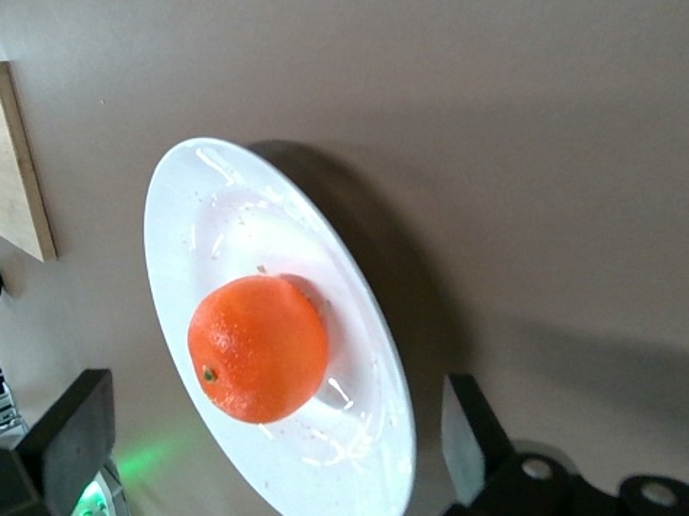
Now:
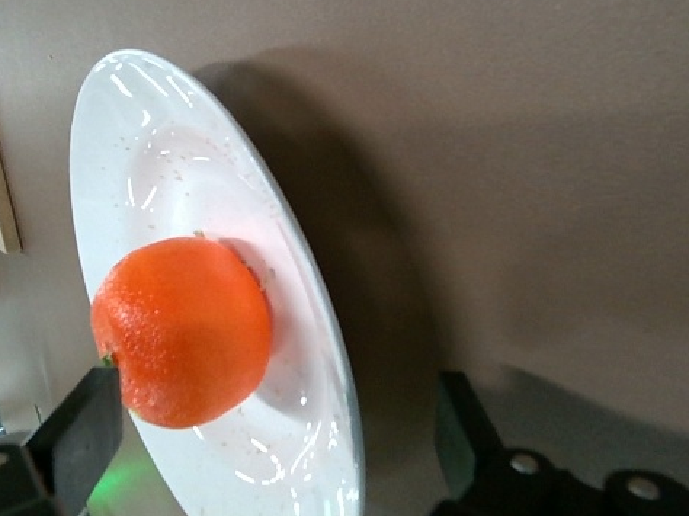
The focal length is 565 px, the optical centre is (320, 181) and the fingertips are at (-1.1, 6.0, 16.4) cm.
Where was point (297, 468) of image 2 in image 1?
[353, 450]
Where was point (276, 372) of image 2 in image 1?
[330, 377]
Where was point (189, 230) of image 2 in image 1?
[252, 265]
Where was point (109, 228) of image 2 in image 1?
[178, 260]
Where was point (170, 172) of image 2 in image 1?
[235, 218]
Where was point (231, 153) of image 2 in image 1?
[294, 208]
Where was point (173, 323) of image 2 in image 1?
[263, 347]
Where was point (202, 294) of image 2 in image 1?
[281, 323]
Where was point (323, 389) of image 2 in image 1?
[374, 388]
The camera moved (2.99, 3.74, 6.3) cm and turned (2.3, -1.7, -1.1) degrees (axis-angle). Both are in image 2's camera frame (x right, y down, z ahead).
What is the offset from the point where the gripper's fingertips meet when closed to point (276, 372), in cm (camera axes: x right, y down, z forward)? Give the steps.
Match in image 1: (330, 377)
Lens distortion: small
Corrected for the turn = (330, 377) rotated by (-2.3, 1.7, 1.1) degrees = (343, 403)
Parallax in x = 343 - 276 = 67 px
Pixels from centre = 343 - 320 = 23 px
Depth = (focal length * move right - pixels from centre * move ahead) / parallax = (565 * 2.99 - 23 * 6.3) / 67 = (1689.35 - 144.9) / 67 = 1544.45 / 67 = 23.1 cm
Right of the camera = (x - centre x) * depth / focal length = (276 - 320) * 23.1 / 565 = -1.8 cm
Down from the camera = (y - centre y) * depth / focal length = (372 - 181) * 23.1 / 565 = 7.8 cm
From the fingertips = (right, down, depth) - fingertips = (-1.8, 7.8, 23.1) - (-1.1, 6.0, 16.4) = (-0.7, 1.8, 6.7) cm
Between the fingers? no
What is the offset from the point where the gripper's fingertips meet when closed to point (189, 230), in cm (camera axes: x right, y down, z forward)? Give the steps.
Match in image 1: (252, 265)
Lens distortion: small
Corrected for the turn = (252, 265) rotated by (-2.3, 1.7, 1.1) degrees = (267, 287)
Parallax in x = 267 - 189 = 78 px
Pixels from centre = 267 - 320 = -53 px
Depth = (focal length * move right - pixels from centre * move ahead) / parallax = (565 * 2.99 - (-53) * 6.3) / 78 = (1689.35 - (-333.9)) / 78 = 2023.25 / 78 = 25.9 cm
Right of the camera = (x - centre x) * depth / focal length = (189 - 320) * 25.9 / 565 = -6.0 cm
Down from the camera = (y - centre y) * depth / focal length = (230 - 181) * 25.9 / 565 = 2.2 cm
From the fingertips = (right, down, depth) - fingertips = (-6.0, 2.2, 25.9) - (-1.1, 6.0, 16.4) = (-4.9, -3.8, 9.5) cm
Between the fingers? no
